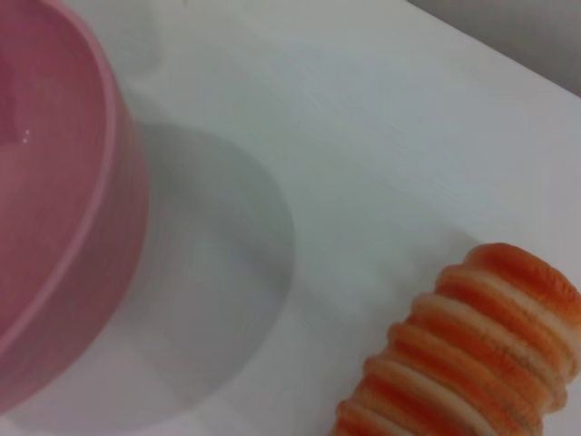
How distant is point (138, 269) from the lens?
0.253 meters

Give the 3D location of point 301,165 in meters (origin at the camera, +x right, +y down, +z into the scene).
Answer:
(0.003, -0.027, 0.277)

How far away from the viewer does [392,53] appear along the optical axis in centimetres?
31.1

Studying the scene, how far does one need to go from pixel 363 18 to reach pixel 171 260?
18.2 centimetres

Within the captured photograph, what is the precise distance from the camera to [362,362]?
22.9 centimetres

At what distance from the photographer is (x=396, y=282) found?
0.807 ft

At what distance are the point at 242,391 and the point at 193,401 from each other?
0.066 ft

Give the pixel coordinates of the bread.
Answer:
(473, 354)

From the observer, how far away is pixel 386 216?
262 millimetres

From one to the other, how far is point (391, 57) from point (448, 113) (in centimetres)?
4.8

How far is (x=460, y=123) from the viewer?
11.26 inches

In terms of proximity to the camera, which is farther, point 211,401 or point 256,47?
point 256,47

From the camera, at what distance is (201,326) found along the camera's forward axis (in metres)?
0.239

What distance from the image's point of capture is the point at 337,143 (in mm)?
283

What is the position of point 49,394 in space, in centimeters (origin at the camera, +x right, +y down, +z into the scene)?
(-10.1, 7.2, 22.7)

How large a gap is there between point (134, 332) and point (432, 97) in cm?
19.1

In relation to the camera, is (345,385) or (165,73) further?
(165,73)
